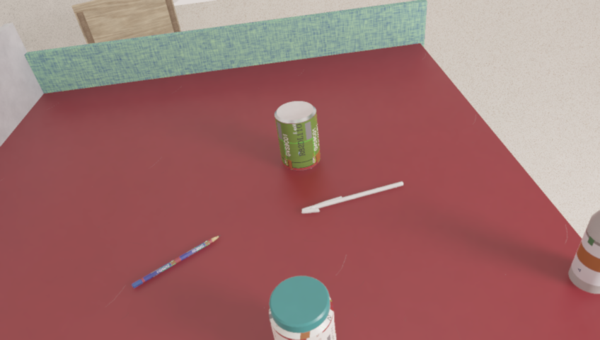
How much depth separates the jar at x=301, y=310 from the can at x=298, y=135? Measure in m. Roughly is fine.
about 0.30 meters
depth of the spot at x=361, y=136
Measure in m. Roughly is fine.
about 0.89 meters
what is distance of the pencil at x=173, y=262 to the camera
Measure in m. Roughly is fine.
about 0.66 meters
Please verify whether the lens is less than 0.4 meters from the spot at x=387, y=188.
no
depth of the spot at x=318, y=120
Measure in m. Roughly is fine.
about 0.96 meters
Can you tell how much farther the camera is from the spot at x=486, y=81 than from the spot at x=262, y=331? Measure in m. Roughly is fine.
about 2.15 meters
